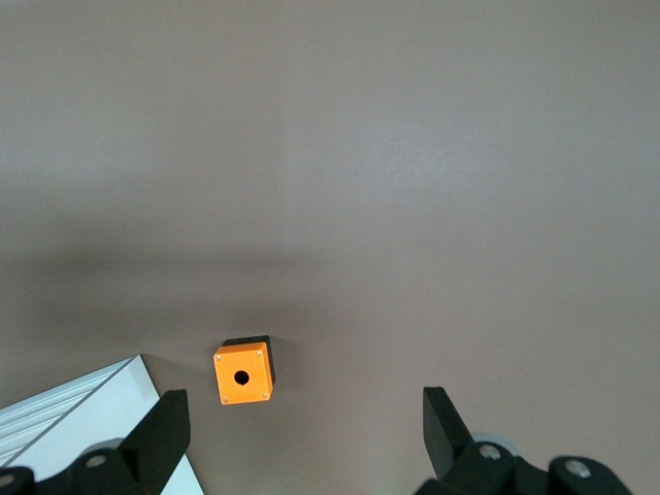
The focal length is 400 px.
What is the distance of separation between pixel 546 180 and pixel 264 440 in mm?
608

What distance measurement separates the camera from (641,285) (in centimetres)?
61.4

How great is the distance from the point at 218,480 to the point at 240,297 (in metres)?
0.322

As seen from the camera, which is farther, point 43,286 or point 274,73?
point 43,286

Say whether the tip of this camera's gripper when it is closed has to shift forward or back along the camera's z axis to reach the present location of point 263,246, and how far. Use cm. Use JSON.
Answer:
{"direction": "forward", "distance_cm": 45.3}

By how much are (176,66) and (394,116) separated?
0.329 m

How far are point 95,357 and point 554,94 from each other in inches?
32.29

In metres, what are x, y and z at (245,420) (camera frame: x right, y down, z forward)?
(-0.142, 0.282, 0.655)

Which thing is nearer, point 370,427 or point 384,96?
point 384,96

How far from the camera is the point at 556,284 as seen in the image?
61.7 cm

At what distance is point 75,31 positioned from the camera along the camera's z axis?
1.899ft

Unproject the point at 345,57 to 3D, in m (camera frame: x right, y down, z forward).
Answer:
(0.020, -0.279, 0.577)

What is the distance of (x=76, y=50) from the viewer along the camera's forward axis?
582mm

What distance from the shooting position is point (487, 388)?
2.102 ft

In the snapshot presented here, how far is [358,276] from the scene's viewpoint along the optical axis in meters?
0.620

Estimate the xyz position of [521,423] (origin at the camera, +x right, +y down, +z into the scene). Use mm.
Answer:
(309, 285, 648)

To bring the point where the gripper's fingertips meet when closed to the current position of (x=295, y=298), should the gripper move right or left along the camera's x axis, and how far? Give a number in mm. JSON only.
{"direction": "left", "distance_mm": 47}

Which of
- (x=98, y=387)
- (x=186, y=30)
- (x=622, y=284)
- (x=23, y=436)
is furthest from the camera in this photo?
(x=622, y=284)

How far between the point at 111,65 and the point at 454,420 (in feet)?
2.204

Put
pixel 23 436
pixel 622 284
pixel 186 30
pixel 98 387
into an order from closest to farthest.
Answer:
pixel 23 436
pixel 98 387
pixel 186 30
pixel 622 284

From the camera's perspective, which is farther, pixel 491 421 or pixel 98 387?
pixel 491 421

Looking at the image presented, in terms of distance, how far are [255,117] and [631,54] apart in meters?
0.552

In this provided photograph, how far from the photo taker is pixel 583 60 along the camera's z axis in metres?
0.572

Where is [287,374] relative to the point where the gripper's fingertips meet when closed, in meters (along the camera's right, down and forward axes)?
(-0.062, 0.143, 0.480)

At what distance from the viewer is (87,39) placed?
1.903 ft

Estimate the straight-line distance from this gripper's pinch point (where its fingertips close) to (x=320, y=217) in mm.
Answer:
458

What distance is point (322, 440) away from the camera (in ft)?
2.158
